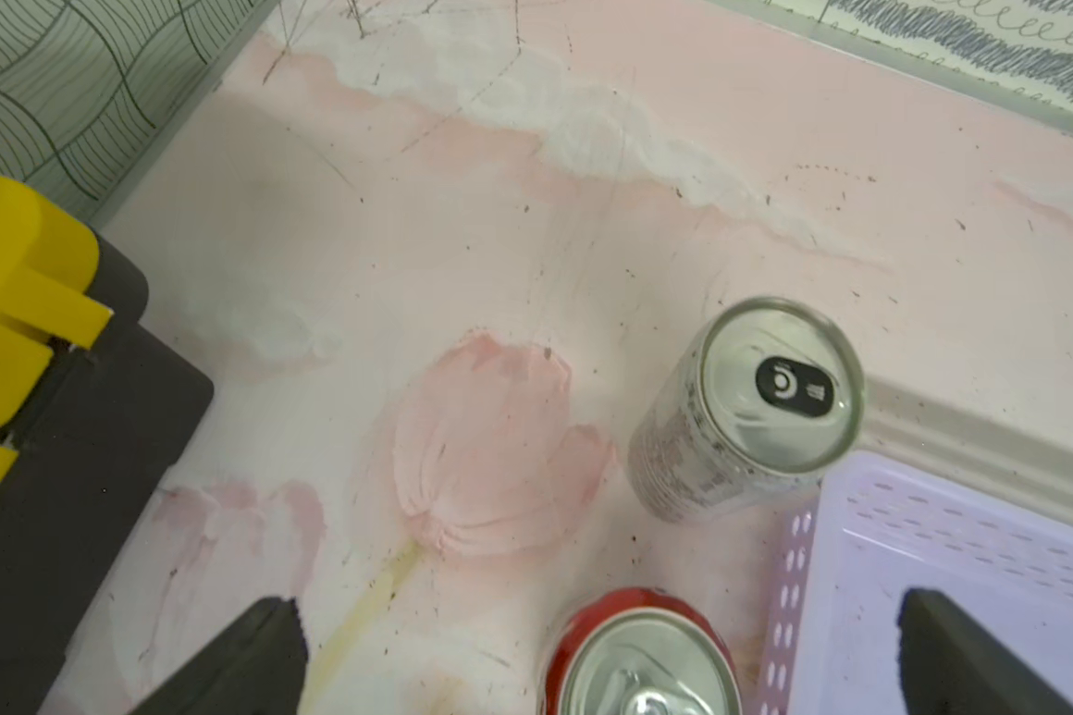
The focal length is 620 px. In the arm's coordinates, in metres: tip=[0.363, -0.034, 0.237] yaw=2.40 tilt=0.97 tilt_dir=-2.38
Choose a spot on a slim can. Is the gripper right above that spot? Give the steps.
Slim can: pixel (638, 710)
Where the gripper would land: (564, 633)
Offset right in the picture ~ 0.021 m
Offset up in the picture ~ -0.019 m
Picture right, in the arm's axes = (cos(yaw), sin(yaw)) = (cos(2.40), sin(2.40)) = (-0.737, 0.675)
Picture up, in the arm's axes = (-sin(yaw), cos(yaw)) = (-0.675, -0.737)
Move = offset right * picture right + offset up * picture up = 0.021 * (-0.737, 0.675) + (-0.019) * (-0.675, -0.737) = (-0.003, 0.028) m
New position = tip + move = (0.363, -0.034) + (-0.003, 0.028) = (0.360, -0.006) m
Distance to move = sqrt((-0.003)**2 + 0.028**2) = 0.028 m
Lined up (within 0.02 m)? 0.028 >= 0.02, so no
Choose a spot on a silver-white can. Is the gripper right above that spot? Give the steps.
Silver-white can: pixel (755, 413)
Where the gripper would land: (564, 633)
Offset right in the picture ~ 0.054 m
Offset up in the picture ~ 0.055 m
Picture right, in the arm's axes = (cos(yaw), sin(yaw)) = (cos(2.40), sin(2.40)) = (-0.737, 0.675)
Picture up, in the arm's axes = (-sin(yaw), cos(yaw)) = (-0.675, -0.737)
Move = offset right * picture right + offset up * picture up = 0.054 * (-0.737, 0.675) + 0.055 * (-0.675, -0.737) = (-0.077, -0.004) m
New position = tip + move = (0.363, -0.034) + (-0.077, -0.004) = (0.286, -0.038) m
Distance to move = sqrt((-0.077)**2 + (-0.004)**2) = 0.077 m
Lined up (within 0.02 m)? 0.077 >= 0.02, so no
